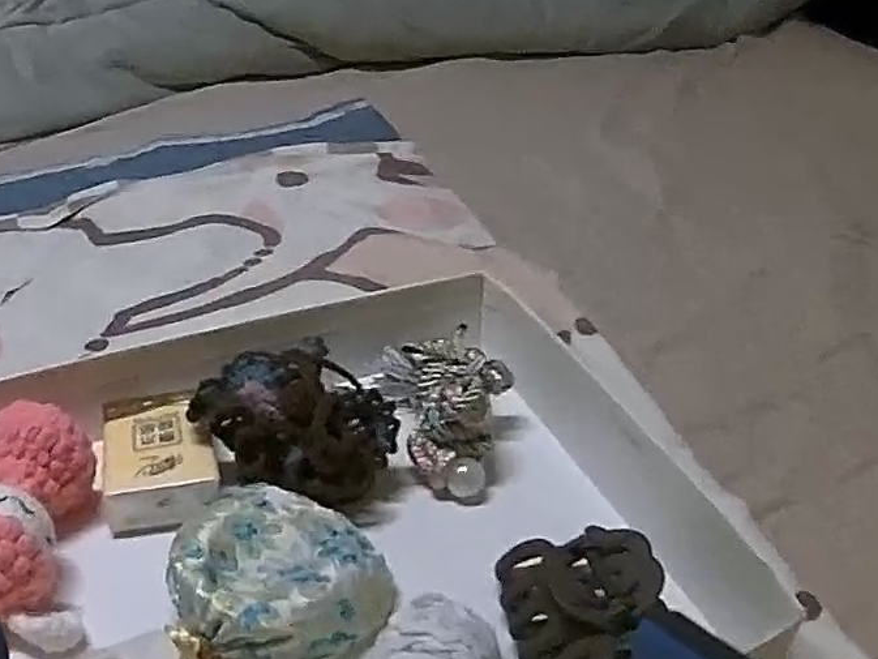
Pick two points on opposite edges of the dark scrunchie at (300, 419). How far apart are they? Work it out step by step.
Real size ≈ 8.7 cm
Opposite edges: (225, 364), (372, 497)
Size in the image = sqrt((372 - 225)^2 + (497 - 364)^2) = 198 px
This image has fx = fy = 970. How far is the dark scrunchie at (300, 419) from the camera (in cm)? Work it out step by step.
Depth = focal length * real size / size in the image = 970 * 8.7 / 198 = 42.6 cm
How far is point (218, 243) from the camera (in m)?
0.64
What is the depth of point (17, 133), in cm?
82.0
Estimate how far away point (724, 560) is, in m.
0.36
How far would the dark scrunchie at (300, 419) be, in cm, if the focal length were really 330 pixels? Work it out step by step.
Depth = focal length * real size / size in the image = 330 * 8.7 / 198 = 14.5 cm
